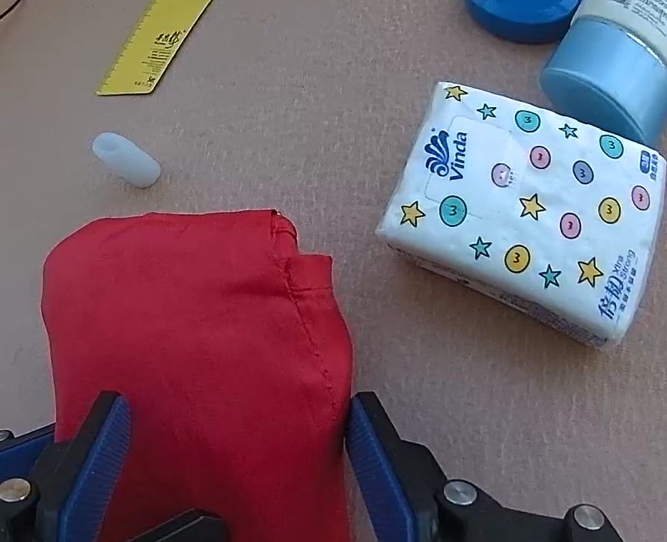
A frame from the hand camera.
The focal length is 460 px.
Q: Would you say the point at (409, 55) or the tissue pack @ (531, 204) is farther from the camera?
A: The point at (409, 55)
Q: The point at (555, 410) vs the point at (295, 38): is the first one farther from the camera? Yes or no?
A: No
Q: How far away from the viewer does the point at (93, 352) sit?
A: 11.5 cm
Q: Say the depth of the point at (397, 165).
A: 15.6 cm
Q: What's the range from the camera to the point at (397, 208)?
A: 12.4 cm
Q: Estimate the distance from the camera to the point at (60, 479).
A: 7.0 cm
